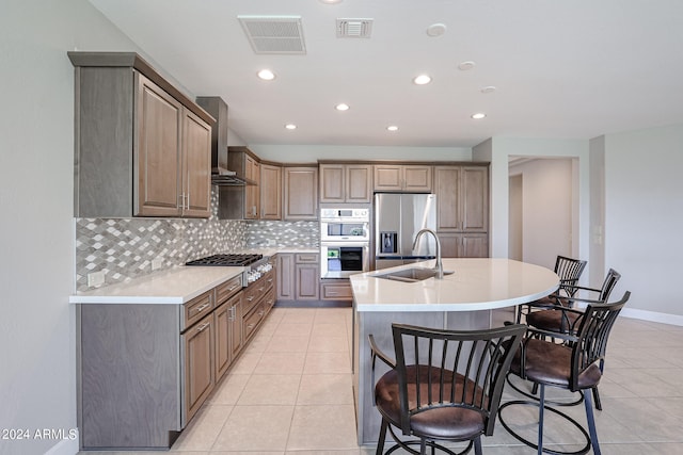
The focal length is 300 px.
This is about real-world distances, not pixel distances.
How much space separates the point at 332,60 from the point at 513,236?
6453mm

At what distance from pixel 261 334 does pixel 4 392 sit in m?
2.30

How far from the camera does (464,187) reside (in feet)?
15.2

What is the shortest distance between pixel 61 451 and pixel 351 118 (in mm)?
3725

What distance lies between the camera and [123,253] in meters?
2.10

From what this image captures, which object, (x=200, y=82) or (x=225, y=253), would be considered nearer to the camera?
(x=200, y=82)

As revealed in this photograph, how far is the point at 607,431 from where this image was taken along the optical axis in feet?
6.18

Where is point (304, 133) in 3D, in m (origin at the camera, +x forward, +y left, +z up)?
(4.42, 0.54, 1.39)

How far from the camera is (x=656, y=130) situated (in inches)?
156

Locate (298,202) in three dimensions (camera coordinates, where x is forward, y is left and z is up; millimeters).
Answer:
(4730, 684, 388)

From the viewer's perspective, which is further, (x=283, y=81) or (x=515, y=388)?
(x=283, y=81)

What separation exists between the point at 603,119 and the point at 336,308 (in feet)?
14.2

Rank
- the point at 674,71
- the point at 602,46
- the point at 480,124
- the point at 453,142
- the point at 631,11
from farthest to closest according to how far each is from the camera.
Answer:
the point at 453,142 > the point at 480,124 > the point at 674,71 > the point at 602,46 > the point at 631,11

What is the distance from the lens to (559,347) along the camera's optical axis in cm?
178

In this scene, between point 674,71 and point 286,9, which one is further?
point 674,71

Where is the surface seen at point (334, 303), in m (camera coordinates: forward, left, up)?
(4.62, 0.11, -1.17)

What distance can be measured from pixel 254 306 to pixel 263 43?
2.45 meters

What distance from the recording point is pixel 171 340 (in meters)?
1.72

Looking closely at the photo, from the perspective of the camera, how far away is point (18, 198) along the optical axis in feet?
4.57

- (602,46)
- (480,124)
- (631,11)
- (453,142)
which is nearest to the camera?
(631,11)

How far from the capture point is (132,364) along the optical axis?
67.3 inches

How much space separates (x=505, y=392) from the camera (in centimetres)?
232

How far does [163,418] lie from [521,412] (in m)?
2.31
